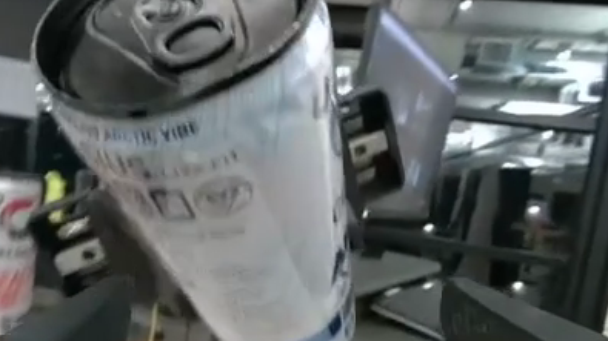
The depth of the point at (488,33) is 298 centimeters.
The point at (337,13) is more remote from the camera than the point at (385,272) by 176 centimeters.
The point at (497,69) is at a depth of 298 centimeters.
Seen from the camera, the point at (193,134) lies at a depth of 9 centimeters.
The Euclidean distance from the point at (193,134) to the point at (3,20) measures 340 centimeters.
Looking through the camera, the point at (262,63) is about 9 centimeters away.
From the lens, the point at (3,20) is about 284 centimeters away.
